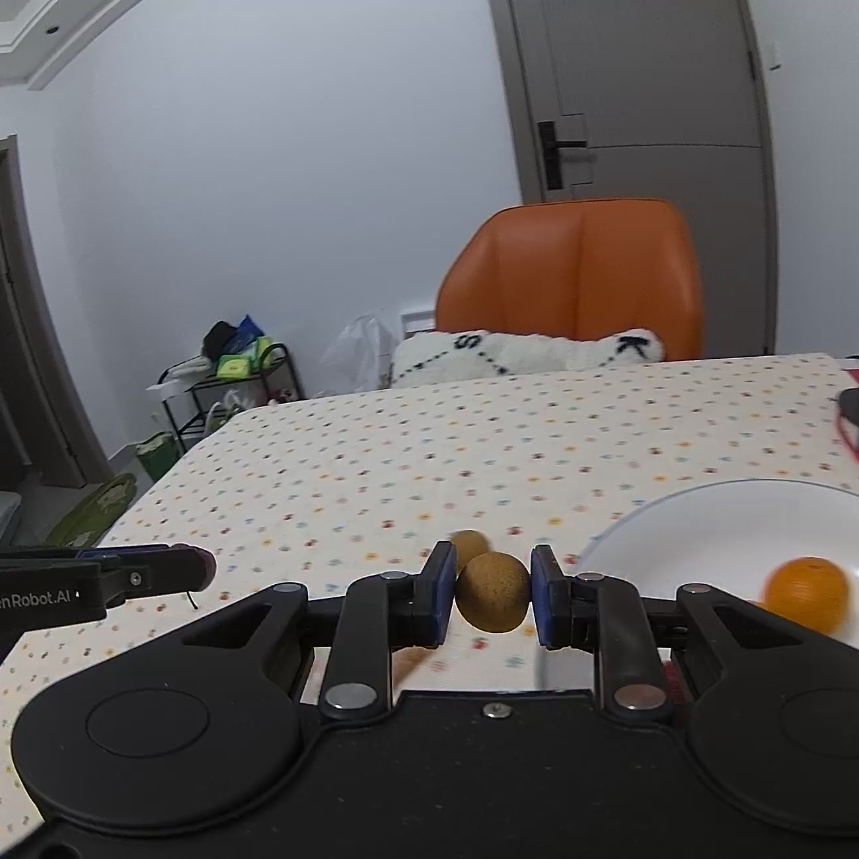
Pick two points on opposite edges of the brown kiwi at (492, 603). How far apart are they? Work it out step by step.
Physical span ≈ 2.2 cm
Edges: (492, 551), (492, 633)
Apparent span = 633 − 551 = 82 px
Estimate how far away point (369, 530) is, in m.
0.33
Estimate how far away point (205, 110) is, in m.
1.39
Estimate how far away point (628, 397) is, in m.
0.44
